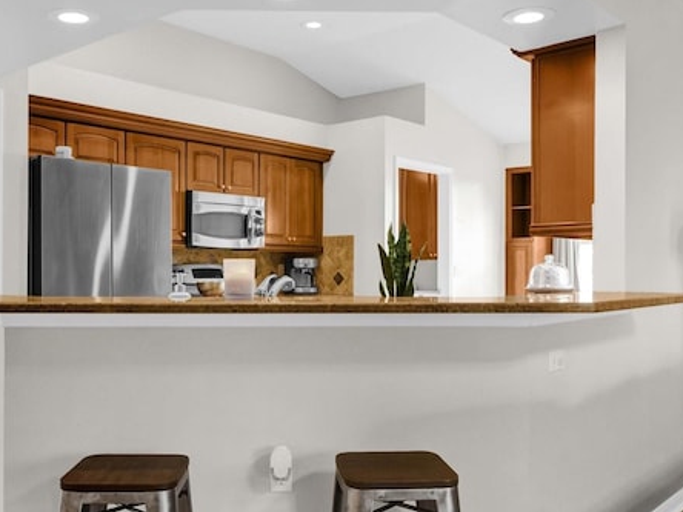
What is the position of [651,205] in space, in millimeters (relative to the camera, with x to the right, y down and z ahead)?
(1471, -242, 3618)

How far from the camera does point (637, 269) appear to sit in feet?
11.5

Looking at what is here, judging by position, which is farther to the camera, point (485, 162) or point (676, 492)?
point (485, 162)

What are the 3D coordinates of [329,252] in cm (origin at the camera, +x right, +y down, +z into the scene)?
(-10, -3, 636)

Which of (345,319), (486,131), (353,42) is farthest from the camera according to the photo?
(486,131)

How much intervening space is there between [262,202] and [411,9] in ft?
9.84

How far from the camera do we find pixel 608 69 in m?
3.40

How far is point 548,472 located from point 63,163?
298 centimetres

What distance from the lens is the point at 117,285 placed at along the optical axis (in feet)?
13.7

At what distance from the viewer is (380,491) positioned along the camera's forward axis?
71.6 inches

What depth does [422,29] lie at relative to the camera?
5.60 m

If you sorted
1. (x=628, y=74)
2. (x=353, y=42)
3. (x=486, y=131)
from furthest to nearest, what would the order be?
1. (x=486, y=131)
2. (x=353, y=42)
3. (x=628, y=74)

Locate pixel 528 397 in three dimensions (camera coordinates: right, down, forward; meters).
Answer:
(0.60, 0.46, 2.42)

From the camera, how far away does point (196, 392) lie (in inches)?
88.8

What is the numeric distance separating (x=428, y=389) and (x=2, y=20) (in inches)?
86.2

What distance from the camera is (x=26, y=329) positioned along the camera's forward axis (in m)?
2.14

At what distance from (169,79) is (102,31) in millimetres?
2354

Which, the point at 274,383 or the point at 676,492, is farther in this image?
the point at 676,492

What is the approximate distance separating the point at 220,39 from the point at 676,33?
3261 millimetres

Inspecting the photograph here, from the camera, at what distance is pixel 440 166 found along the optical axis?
6709mm

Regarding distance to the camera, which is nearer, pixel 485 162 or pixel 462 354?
pixel 462 354

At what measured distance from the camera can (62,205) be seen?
400 cm

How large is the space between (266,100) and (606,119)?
3.27 m
